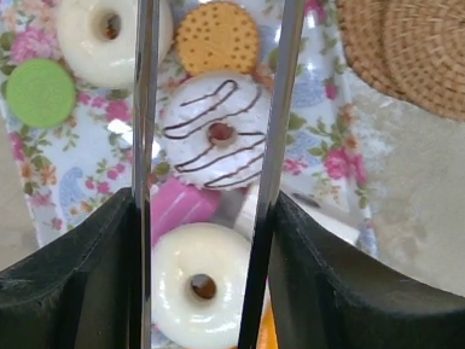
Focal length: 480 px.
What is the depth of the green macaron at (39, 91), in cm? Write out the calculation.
True span ≈ 4.4 cm
Edges: (16, 68), (66, 118)
Span in pixels = √((66 - 16)² + (118 - 68)²) = 71 px
Depth = focal length × true span / span in pixels = 480 × 4.4 / 71 = 29.7 cm
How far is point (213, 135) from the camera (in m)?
0.264
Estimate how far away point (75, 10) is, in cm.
26.3
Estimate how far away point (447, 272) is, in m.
0.288
